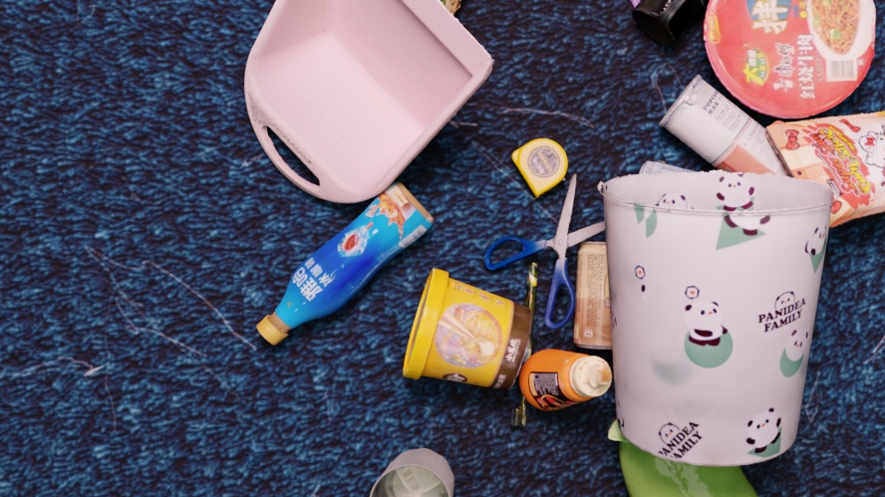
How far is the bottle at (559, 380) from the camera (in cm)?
95.8
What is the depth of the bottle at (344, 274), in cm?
99.1
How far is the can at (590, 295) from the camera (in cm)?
101.0
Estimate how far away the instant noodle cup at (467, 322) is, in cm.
97.6
